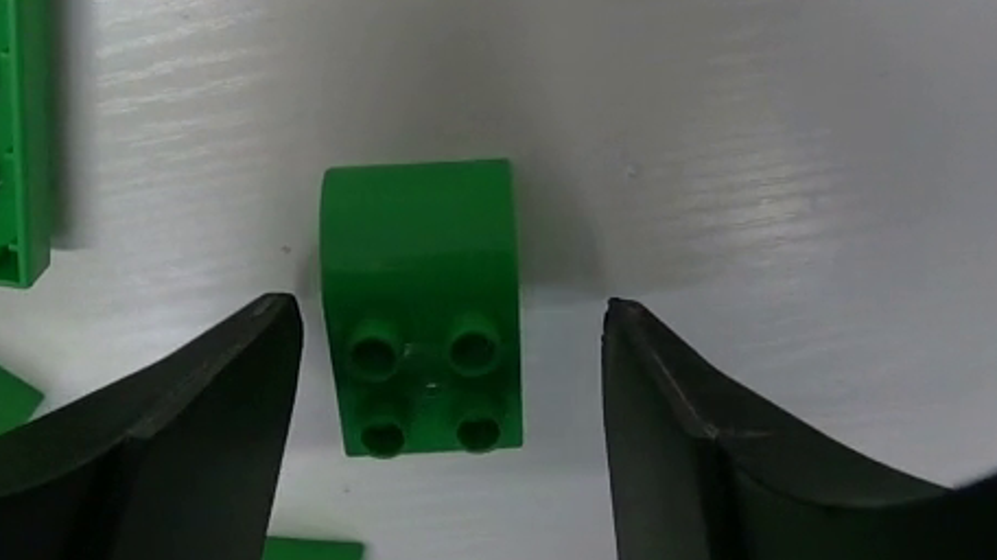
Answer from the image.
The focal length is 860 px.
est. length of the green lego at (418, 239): 4.9 cm
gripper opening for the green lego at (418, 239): 3.1 cm
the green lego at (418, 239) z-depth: 13.5 cm
